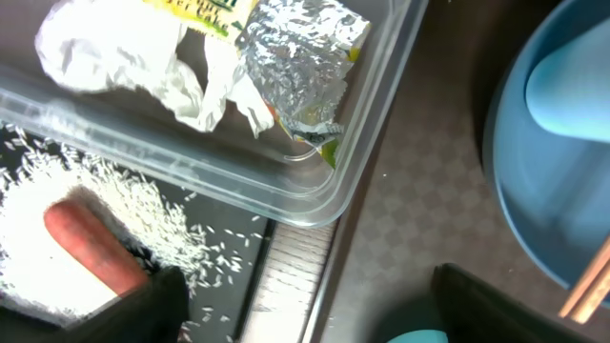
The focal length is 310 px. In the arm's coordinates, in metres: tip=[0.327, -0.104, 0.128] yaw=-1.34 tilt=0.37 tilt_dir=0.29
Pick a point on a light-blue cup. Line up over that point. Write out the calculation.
Light-blue cup: at (568, 84)
Spot straight below the gripper: (309, 201)
Error right in the image ≈ 0.138 m
Error up in the image ≈ 0.074 m
Image right, in the arm's axes = (cos(yaw), sin(yaw)) = (cos(-1.34), sin(-1.34)) = (0.229, -0.973)
Image up, in the arm's axes = (-sin(yaw), cos(yaw)) = (0.973, 0.229)
Move = error right × image right + error up × image up = 0.138 × (0.229, -0.973) + 0.074 × (0.973, 0.229) = (0.104, -0.117) m
New position = tip + move = (0.327, -0.104) + (0.104, -0.117) = (0.431, -0.221) m
Distance to move = √(0.104² + (-0.117)²) = 0.157 m
Lined up to begin with (within 0.02 m)? 0.157 ≥ 0.02, so no
